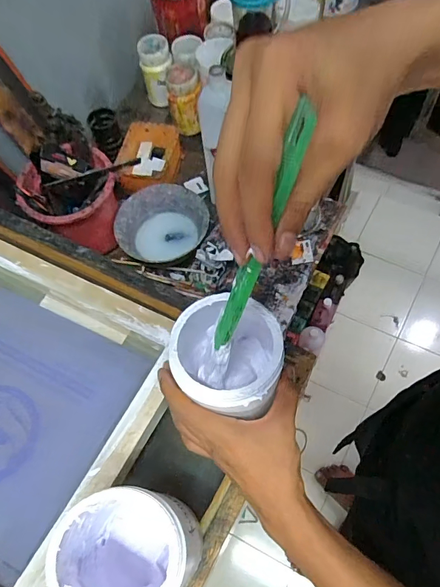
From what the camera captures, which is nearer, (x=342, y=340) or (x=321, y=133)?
(x=321, y=133)

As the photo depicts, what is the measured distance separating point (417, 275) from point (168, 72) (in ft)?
3.98

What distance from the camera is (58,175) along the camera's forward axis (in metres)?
0.66

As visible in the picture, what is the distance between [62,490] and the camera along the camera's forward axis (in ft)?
1.28

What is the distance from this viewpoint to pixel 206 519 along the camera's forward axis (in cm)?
36.9

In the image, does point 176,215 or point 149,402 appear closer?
point 149,402

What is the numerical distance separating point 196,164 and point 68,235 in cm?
30.6

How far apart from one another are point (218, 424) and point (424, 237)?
165.8cm

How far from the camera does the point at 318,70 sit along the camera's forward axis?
209 millimetres

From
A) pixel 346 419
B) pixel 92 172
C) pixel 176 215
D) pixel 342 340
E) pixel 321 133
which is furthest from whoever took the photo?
pixel 342 340

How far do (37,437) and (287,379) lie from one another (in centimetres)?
29.8

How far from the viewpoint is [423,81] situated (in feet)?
0.86

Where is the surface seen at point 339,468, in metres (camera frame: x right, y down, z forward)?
(0.406, 0.596, 1.198)

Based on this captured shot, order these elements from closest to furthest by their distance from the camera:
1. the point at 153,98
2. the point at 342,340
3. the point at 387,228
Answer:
the point at 153,98, the point at 342,340, the point at 387,228

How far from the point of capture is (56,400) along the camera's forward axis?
44.8cm

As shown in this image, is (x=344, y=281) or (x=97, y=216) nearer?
(x=97, y=216)

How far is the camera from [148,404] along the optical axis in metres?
0.40

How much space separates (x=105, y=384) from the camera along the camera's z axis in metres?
0.46

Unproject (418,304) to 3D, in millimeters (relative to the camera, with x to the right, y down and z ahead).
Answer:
(812, 63, 1587)

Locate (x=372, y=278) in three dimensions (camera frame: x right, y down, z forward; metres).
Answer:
(0.632, -0.038, 1.633)

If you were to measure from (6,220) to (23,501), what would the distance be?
396 mm

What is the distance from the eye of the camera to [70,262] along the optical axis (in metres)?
0.56

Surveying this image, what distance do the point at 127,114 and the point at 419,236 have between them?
1.28m
